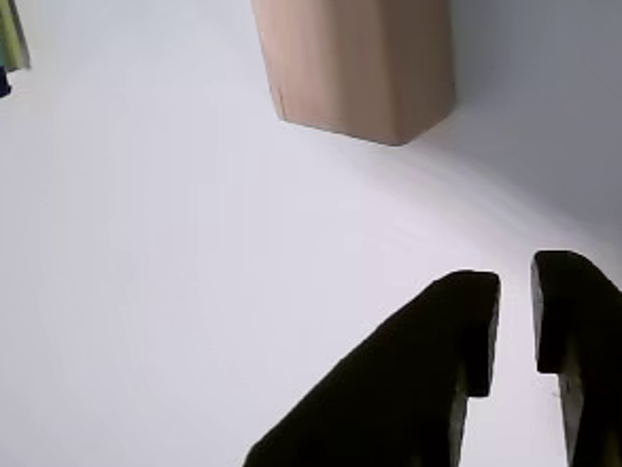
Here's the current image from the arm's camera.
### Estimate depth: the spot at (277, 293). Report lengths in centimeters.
Approx. 21.3 cm.

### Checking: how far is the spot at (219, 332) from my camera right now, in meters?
Approx. 0.233 m.

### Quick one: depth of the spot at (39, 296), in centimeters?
Approx. 28.8 cm.

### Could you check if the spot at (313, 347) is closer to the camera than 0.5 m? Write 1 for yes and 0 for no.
1

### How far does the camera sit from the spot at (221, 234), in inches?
Approx. 8.5 in.

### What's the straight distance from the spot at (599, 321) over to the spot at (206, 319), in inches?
Approx. 5.5 in.

